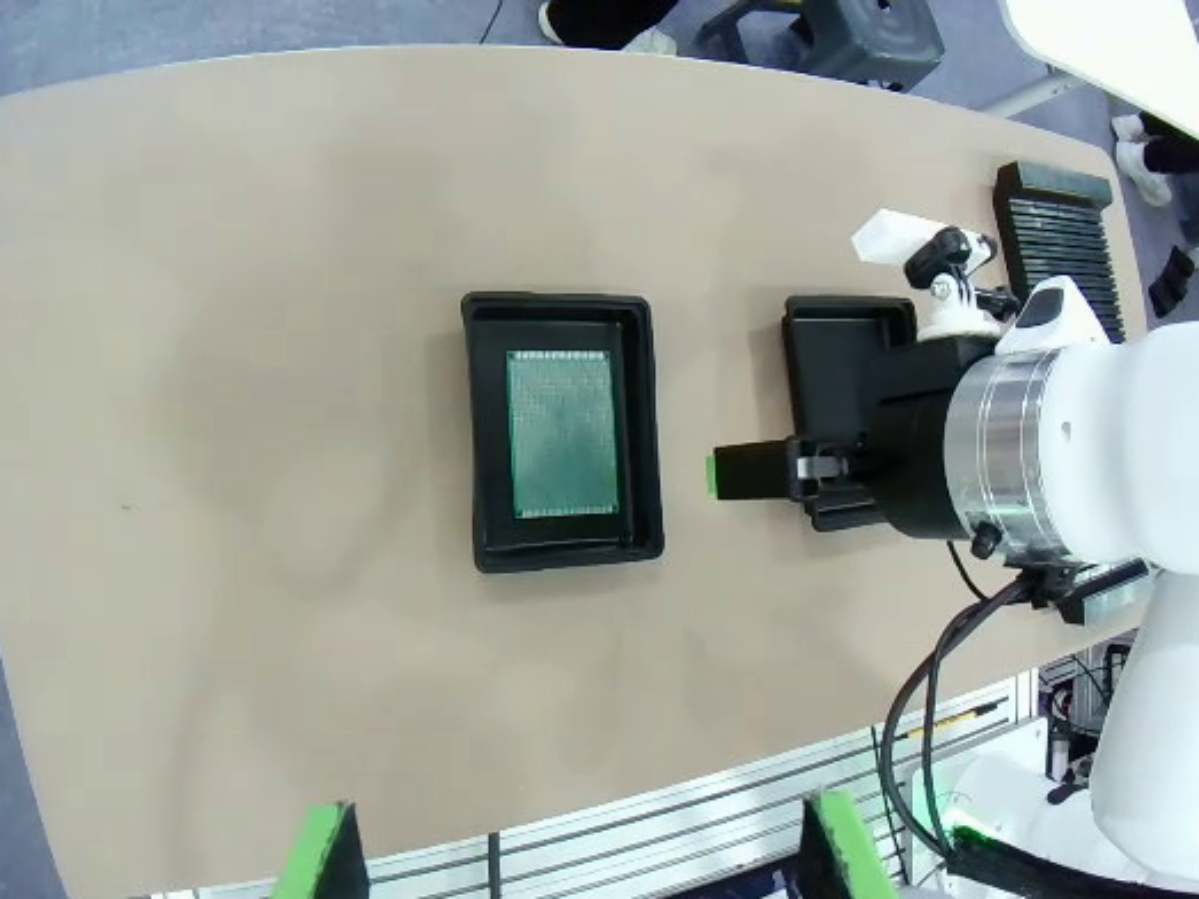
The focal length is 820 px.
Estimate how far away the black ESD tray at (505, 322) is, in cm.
57.4
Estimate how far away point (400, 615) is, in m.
0.560
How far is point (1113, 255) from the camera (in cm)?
79.2
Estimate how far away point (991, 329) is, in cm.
32.7
